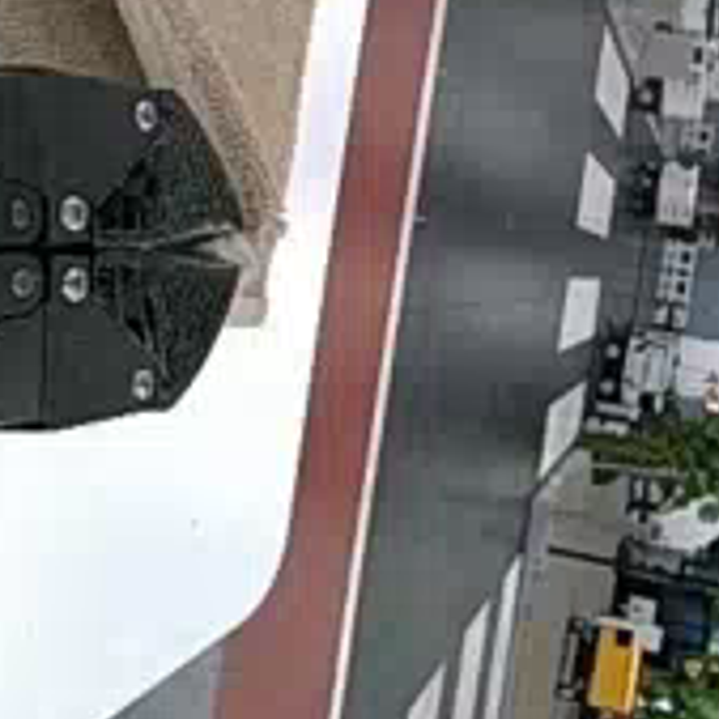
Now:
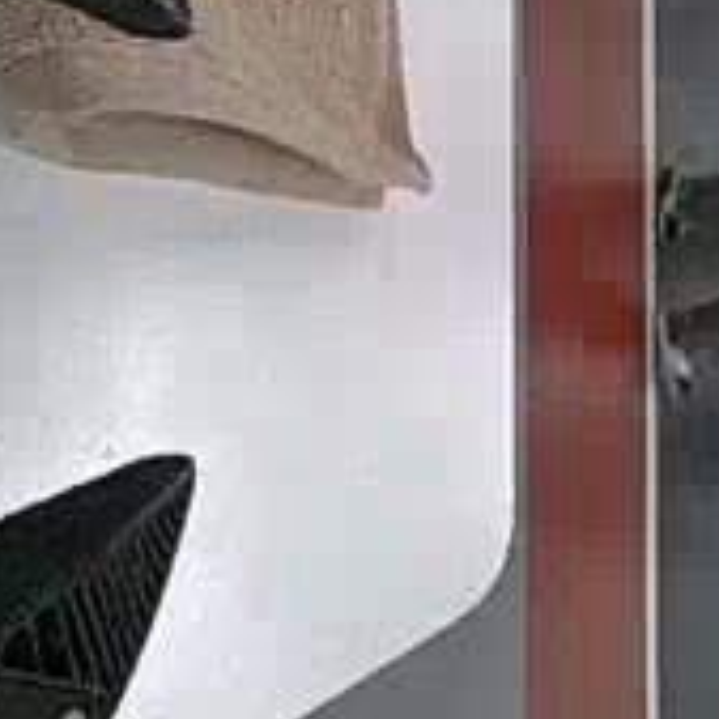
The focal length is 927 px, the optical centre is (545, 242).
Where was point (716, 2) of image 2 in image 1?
out of view
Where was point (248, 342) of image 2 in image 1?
[125, 432]
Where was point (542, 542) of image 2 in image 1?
hidden
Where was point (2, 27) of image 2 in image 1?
moved
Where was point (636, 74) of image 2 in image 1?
[420, 58]
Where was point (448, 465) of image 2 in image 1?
[245, 507]
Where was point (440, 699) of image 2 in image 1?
hidden
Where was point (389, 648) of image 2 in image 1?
[183, 652]
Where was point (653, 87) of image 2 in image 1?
[434, 72]
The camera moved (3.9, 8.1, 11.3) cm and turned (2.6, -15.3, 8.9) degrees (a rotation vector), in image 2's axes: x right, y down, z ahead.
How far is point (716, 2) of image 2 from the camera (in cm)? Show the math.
Same point in image 1: out of view, so can't triangulate
Estimated depth ≈ 394.6 cm
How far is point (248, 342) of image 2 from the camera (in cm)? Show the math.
Same point in image 1: (125, 432)
Lens distortion: small
Without the rotation = (125, 432) rotated by (-2.6, 15.3, -8.9) degrees = (428, 501)
Disparity in x = 428 - 248 = 180 px
Pixels from centre = 428 - 545 = -117 px
Depth = (focal length · move right - pixels from centre · move ahead) / disparity = (927 · 3.9 - (-117) · 11.3) / 180 = (3615.3 - (-1322.1)) / 180 = 4937.4 / 180 = 27.4 cm
